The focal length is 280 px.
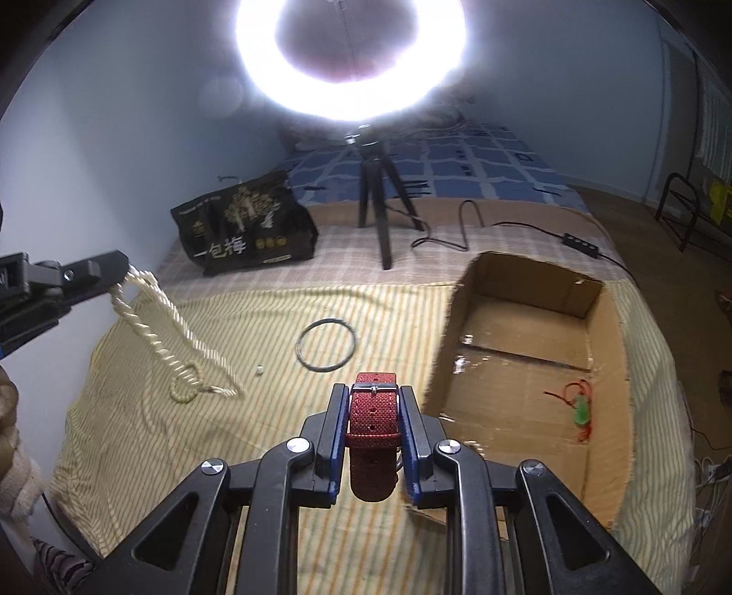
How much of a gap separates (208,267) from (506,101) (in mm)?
1586

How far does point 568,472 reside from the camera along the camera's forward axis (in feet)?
0.568

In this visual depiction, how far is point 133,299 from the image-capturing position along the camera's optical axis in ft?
1.534

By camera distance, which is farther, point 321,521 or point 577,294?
point 577,294

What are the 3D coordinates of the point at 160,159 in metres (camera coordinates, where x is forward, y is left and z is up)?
(0.474, 0.519, 0.396)

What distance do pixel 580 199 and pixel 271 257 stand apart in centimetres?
72.2

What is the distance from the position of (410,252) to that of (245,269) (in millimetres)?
278

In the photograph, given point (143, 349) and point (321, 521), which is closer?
point (321, 521)

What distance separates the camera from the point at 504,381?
0.247 m

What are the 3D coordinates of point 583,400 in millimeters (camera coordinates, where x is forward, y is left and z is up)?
(210, -212, -81)

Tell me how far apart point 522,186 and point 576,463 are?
2.090 feet

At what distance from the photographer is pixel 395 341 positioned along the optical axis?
0.306m

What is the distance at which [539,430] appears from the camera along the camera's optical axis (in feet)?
0.681

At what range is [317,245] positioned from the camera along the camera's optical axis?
0.463 meters

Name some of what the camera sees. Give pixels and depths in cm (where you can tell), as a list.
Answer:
- dark ring bangle (326, 343)
- red woven watch strap (373, 417): 10.6 cm
- cardboard box (526, 293): 29.3 cm
- necklace (183, 339)

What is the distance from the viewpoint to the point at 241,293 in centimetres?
40.1

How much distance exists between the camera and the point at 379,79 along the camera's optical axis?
0.245 m

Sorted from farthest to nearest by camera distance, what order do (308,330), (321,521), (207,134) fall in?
(207,134) → (308,330) → (321,521)
